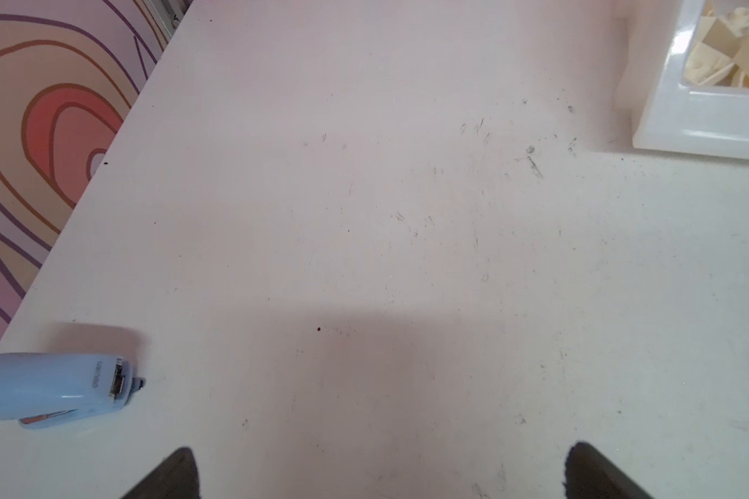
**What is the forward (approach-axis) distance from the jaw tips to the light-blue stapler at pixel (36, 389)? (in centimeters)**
about 5.6 cm

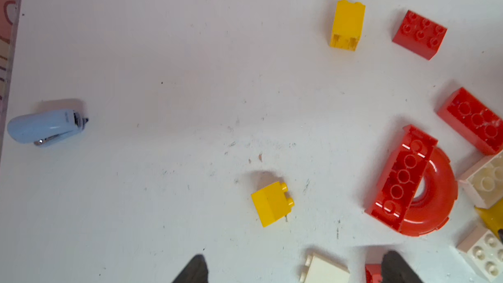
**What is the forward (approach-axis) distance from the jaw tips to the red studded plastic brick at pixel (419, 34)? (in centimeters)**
about 25.0 cm

